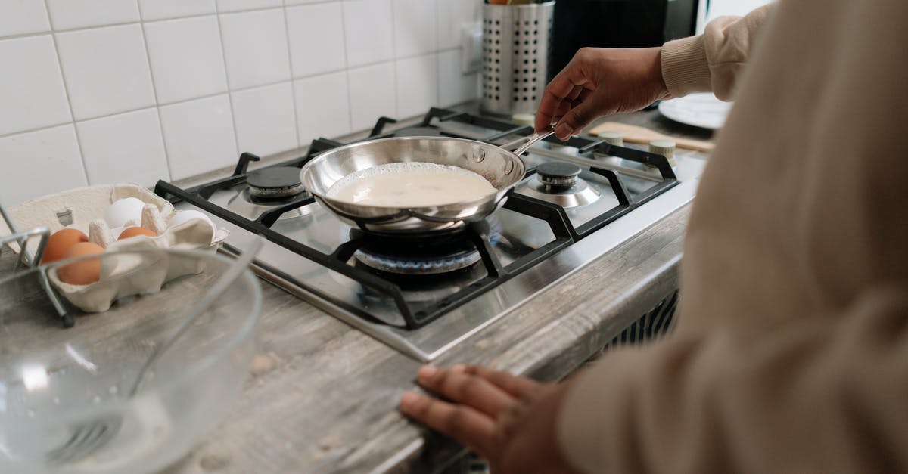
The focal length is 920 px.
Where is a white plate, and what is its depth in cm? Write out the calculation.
Position in the image: (696, 109)
Endpoints: (659, 107), (727, 113)
Size in the image = sqrt((727 - 659)^2 + (113 - 107)^2) = 68 px
Physical size: about 11.5 cm
Distance from the camera = focal length * physical size / size in the image = 920 * 11.5 / 68 = 155.6 cm
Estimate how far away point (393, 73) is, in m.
1.538
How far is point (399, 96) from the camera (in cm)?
156.5
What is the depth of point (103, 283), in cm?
91.9
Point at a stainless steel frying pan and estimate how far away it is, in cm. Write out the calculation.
Position in the image: (425, 152)
Endpoints: (307, 188), (525, 171)
Size in the image = sqrt((525 - 307)^2 + (188 - 171)^2) = 219 px
Physical size: about 27.0 cm
Distance from the camera = focal length * physical size / size in the image = 920 * 27.0 / 219 = 113.4 cm
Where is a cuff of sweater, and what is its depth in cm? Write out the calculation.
Position in the image: (685, 66)
Endpoints: (682, 38), (687, 94)
Size in the image = sqrt((687 - 682)^2 + (94 - 38)^2) = 56 px
Physical size: about 7.2 cm
Distance from the camera = focal length * physical size / size in the image = 920 * 7.2 / 56 = 118.3 cm
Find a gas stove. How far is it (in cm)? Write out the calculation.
Position in the image: (459, 262)
Endpoints: (223, 249), (691, 194)
Size in the image = sqrt((691 - 223)^2 + (249 - 194)^2) = 471 px
Physical size: about 55.3 cm
Distance from the camera = focal length * physical size / size in the image = 920 * 55.3 / 471 = 108.0 cm
